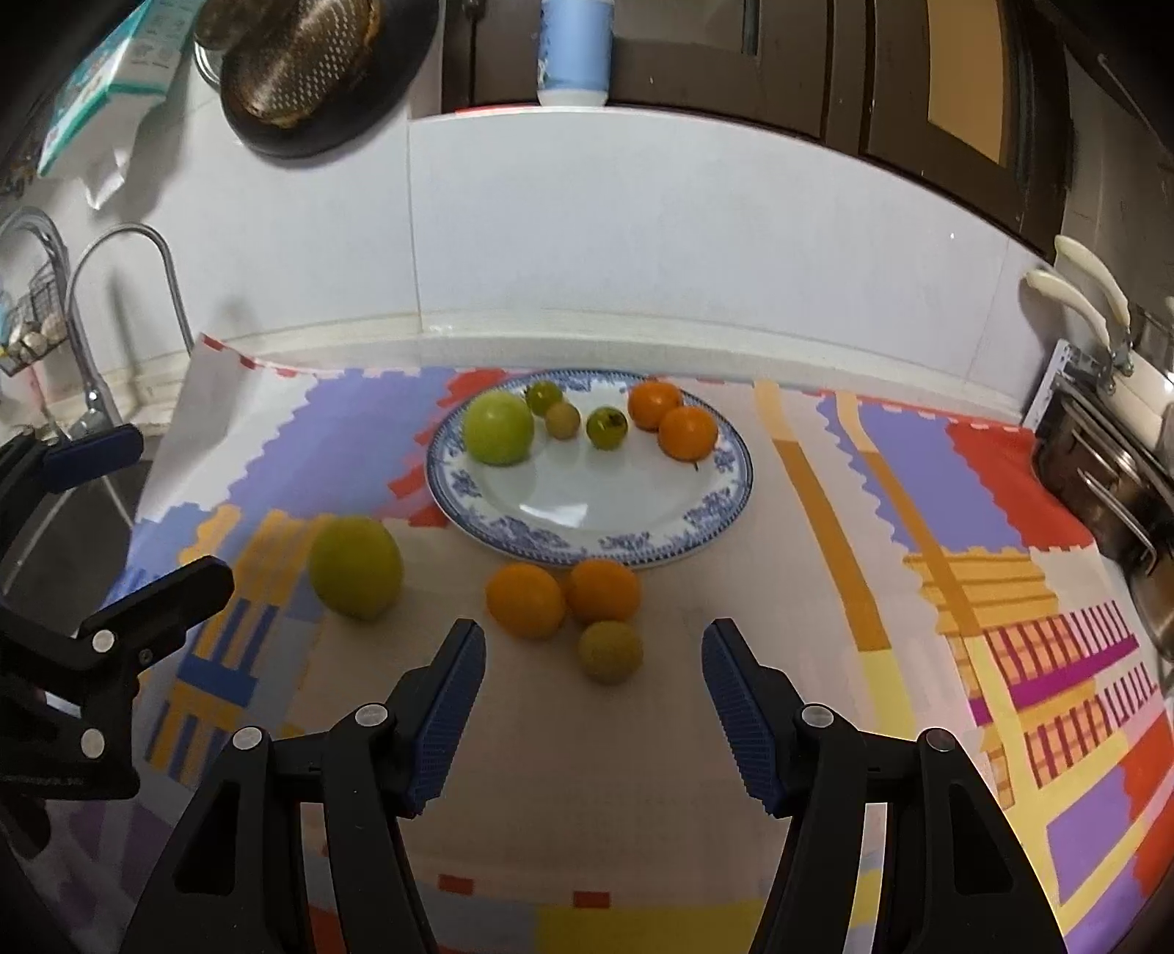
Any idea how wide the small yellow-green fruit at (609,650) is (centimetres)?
around 2.7 cm
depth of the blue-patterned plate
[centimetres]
around 27.4 cm
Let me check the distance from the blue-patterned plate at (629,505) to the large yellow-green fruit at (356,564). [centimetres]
around 16.0 cm
